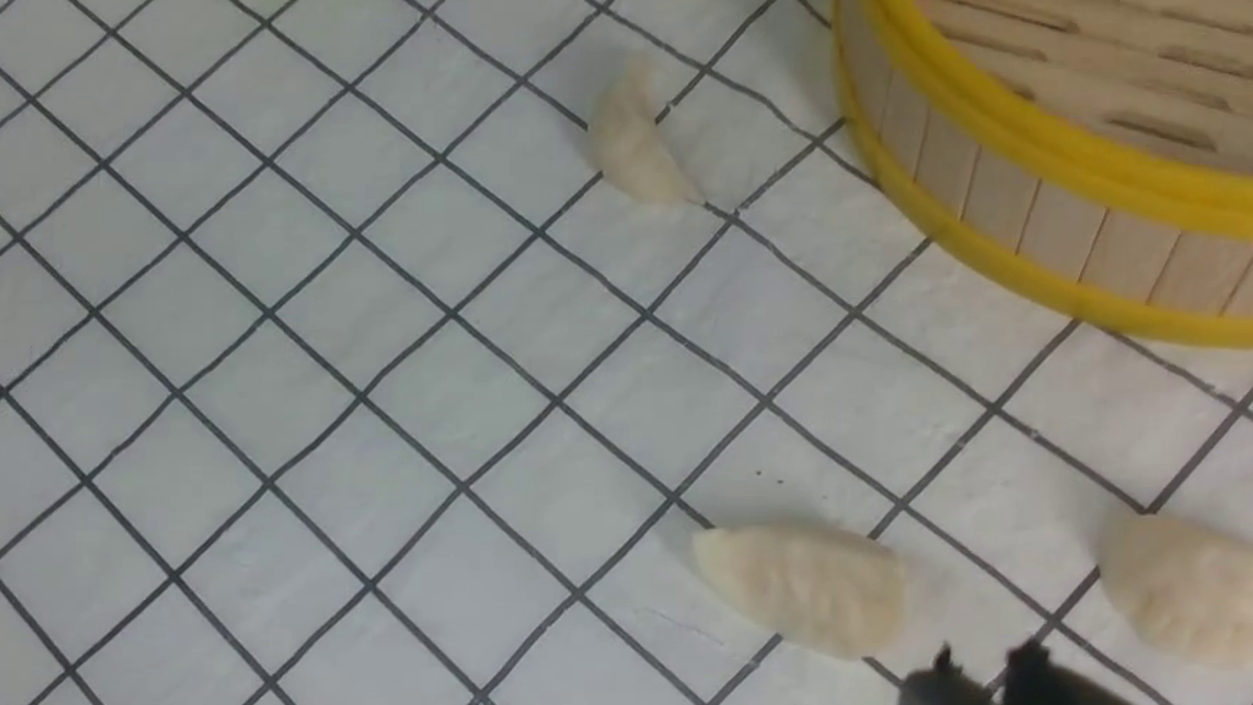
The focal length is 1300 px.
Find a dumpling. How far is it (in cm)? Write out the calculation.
Location: (1230, 609)
Opposite edges: (1198, 660), (1242, 543)
Span in the image = √((1242 − 1198)² + (660 − 543)²) = 125 px
Actual span ≈ 3.2 cm
Depth = focal length × actual span ÷ span in the image = 1300 × 3.2 ÷ 125 = 33.3 cm
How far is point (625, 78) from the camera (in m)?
0.439
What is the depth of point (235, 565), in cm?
38.8
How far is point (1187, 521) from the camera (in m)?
0.344
